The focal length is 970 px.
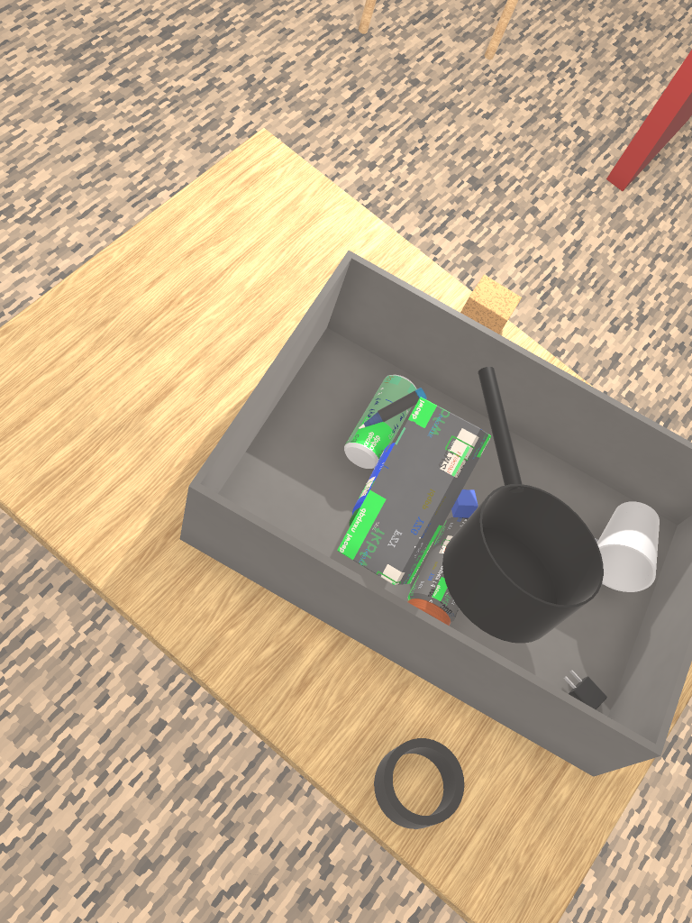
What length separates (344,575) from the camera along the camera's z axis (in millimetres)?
1077

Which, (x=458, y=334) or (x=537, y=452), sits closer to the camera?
(x=458, y=334)

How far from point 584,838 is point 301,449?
607 mm

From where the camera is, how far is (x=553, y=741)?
1.183 m

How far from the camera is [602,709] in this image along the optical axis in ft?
4.110

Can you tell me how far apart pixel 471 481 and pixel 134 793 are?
3.046 ft

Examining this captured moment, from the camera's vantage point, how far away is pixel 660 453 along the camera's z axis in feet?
4.225

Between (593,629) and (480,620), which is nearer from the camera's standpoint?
(480,620)

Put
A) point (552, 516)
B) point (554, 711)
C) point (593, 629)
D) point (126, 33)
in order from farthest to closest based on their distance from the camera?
point (126, 33) → point (593, 629) → point (552, 516) → point (554, 711)

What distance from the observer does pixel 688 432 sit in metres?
2.422

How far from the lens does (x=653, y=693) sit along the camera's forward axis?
1.151m

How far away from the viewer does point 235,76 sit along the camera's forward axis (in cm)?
260.6

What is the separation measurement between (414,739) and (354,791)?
0.095 metres

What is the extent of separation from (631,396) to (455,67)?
1116 millimetres

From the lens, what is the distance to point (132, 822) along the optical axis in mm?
1775

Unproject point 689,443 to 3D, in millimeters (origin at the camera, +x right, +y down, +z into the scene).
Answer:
(445, -24, 1255)

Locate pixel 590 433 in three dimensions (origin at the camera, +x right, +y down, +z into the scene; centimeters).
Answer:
(33.4, -3.9, 132.2)
